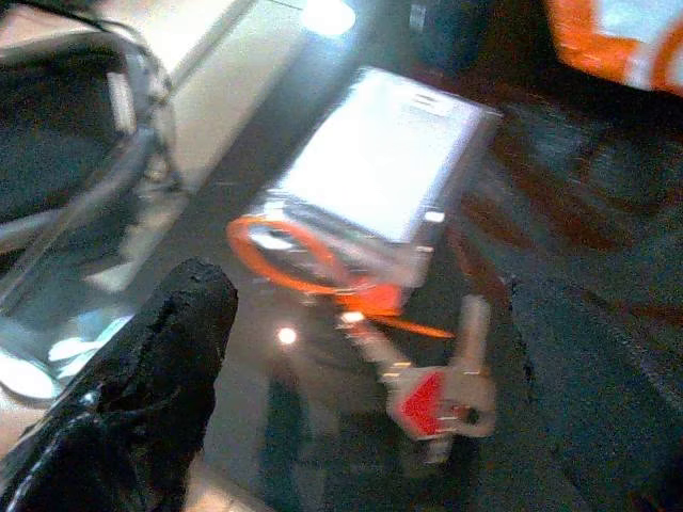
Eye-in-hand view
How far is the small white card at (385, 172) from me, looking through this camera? It's about 17.2 centimeters away.
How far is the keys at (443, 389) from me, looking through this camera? It's about 14.0 centimeters away.
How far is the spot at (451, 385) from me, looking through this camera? It's about 14.1 centimeters away.
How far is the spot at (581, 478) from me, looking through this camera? It's about 7.2 centimeters away.
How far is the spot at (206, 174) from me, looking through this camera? It's about 19.2 centimeters away.
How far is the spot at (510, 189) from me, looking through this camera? It's about 17.8 centimeters away.
